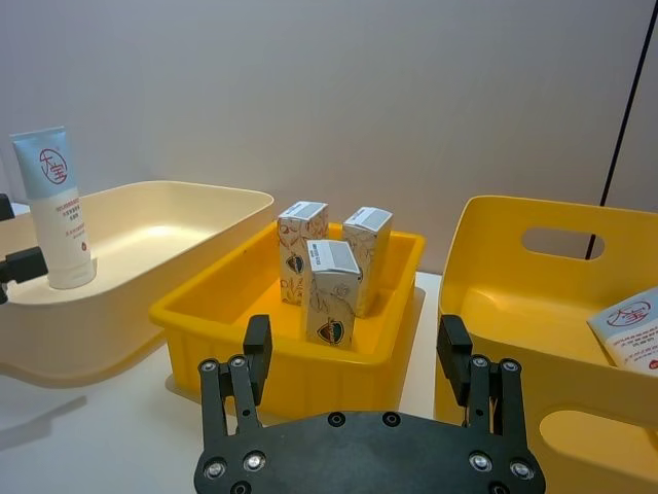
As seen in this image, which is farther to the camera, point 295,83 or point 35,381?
point 295,83

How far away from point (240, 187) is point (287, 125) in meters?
0.125

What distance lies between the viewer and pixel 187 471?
0.835 feet

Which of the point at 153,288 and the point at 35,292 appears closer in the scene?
the point at 153,288

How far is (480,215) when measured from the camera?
0.444 metres

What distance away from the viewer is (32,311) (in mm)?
286

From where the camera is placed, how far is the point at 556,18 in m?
0.391

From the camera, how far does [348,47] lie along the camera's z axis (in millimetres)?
472

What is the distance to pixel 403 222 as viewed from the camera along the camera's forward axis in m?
0.525

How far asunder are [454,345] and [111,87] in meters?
0.664

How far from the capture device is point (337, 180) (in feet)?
1.761

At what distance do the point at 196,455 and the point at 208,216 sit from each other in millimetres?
413

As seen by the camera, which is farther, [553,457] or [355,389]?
[355,389]

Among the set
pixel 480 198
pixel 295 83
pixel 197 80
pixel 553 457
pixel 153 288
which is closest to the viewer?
pixel 553 457

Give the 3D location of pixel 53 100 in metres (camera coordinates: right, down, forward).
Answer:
(-0.462, -0.245, 0.667)

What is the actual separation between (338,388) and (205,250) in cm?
21.7

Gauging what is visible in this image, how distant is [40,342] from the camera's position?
300 millimetres

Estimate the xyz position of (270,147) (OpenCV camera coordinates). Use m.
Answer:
(-0.082, -0.136, 0.555)

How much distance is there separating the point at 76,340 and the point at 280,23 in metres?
0.412

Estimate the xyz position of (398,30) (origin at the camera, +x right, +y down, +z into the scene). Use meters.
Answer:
(0.075, -0.241, 0.446)

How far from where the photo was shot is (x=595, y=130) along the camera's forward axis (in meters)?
0.413

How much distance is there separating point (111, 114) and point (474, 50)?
542 millimetres

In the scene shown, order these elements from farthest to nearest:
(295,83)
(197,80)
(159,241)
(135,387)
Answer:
(159,241), (197,80), (295,83), (135,387)
